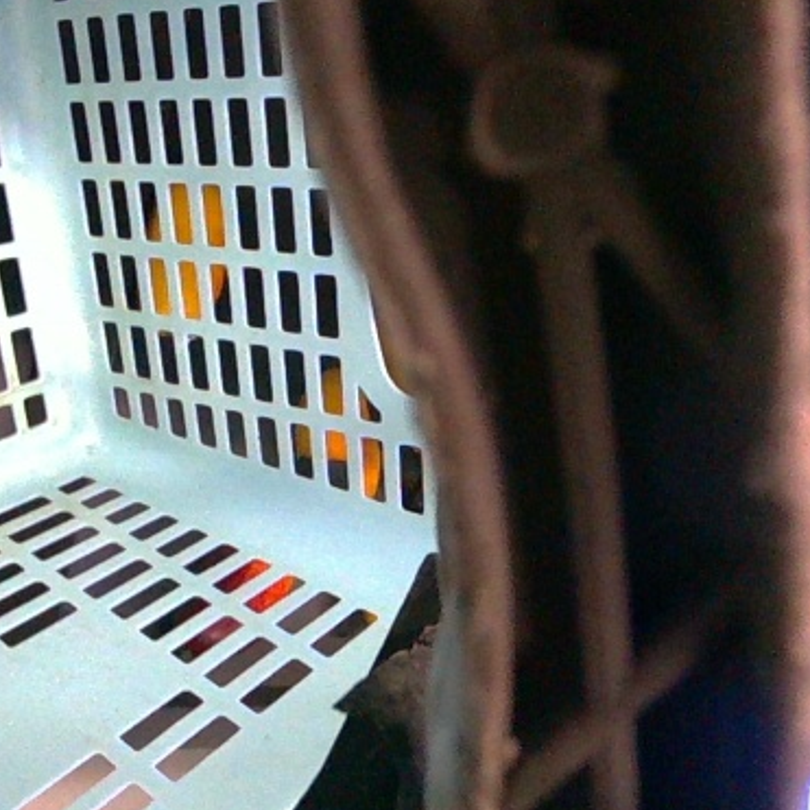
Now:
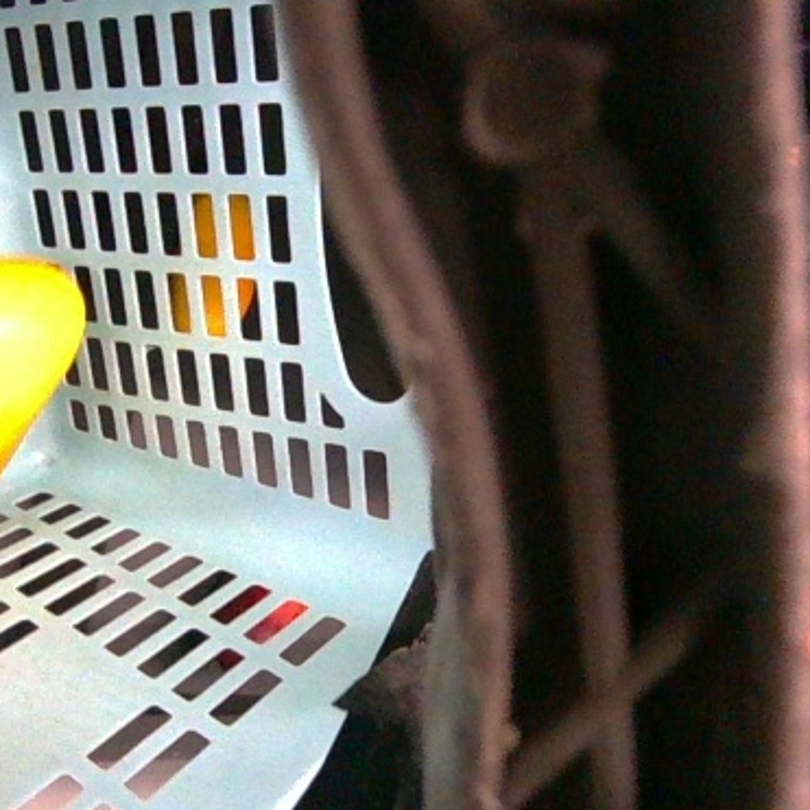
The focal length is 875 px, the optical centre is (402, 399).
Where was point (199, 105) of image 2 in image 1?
[176, 99]
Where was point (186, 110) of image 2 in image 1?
[162, 103]
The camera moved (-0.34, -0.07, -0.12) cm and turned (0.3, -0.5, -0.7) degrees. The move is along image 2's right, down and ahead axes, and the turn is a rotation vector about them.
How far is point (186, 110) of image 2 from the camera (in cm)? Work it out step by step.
Same point in image 1: (162, 103)
Lens distortion: small
With the camera's turn undone = (162, 103) rotated by (-0.3, 0.5, 0.7) degrees = (174, 106)
Parallax in x = 174 - 186 = -12 px
Pixels from centre = 174 - 402 = -228 px
Depth = (focal length · move right - pixels from centre · move ahead) / parallax = (875 · (-0.34) - (-228) · (-0.12)) / (-12) = (-297.5 - 27.36) / (-12) = -324.86 / (-12) = 27.1 cm
